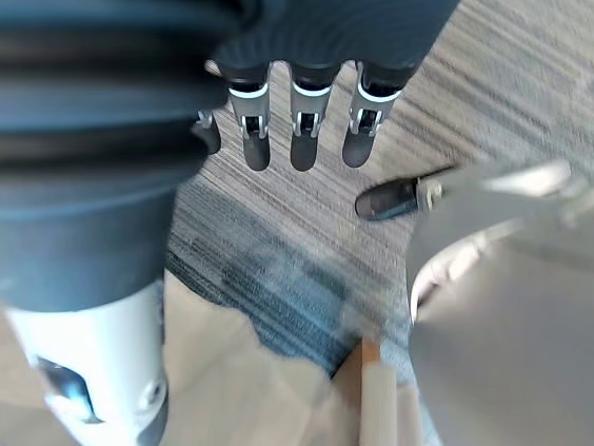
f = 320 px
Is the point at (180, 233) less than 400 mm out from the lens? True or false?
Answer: False
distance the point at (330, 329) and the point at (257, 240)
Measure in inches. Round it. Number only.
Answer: 9
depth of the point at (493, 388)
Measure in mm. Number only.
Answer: 166
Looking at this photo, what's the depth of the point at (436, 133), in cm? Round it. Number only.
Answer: 54
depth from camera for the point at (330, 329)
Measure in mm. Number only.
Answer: 615
